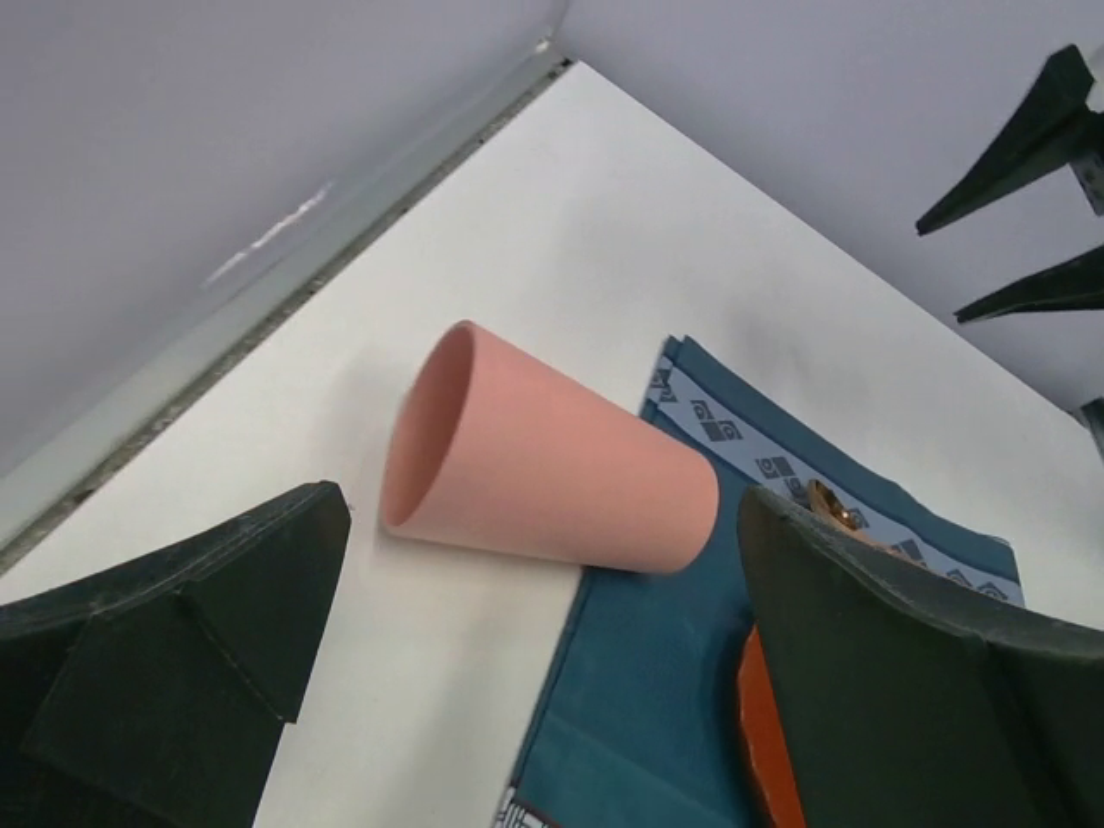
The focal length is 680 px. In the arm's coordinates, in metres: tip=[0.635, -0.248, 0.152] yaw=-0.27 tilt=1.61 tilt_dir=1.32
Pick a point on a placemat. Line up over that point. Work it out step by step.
Placemat: pixel (630, 742)
Where the gripper would land: (377, 688)
Offset right in the image ≈ 0.105 m
Offset up in the image ≈ -0.003 m
Image right, in the arm's axes = (cos(yaw), sin(yaw)) = (cos(-0.27), sin(-0.27)) = (0.964, -0.267)
Image up, in the arm's axes = (-sin(yaw), cos(yaw)) = (0.267, 0.964)
Move = offset right × image right + offset up × image up = 0.105 × (0.964, -0.267) + (-0.003) × (0.267, 0.964) = (0.100, -0.031) m
Target = tip + move = (0.635, -0.248) + (0.100, -0.031) = (0.735, -0.279) m
Distance to move = √(0.100² + (-0.031)²) = 0.105 m
Lined up before the move (within 0.02 m)? 0.105 ≥ 0.02, so no
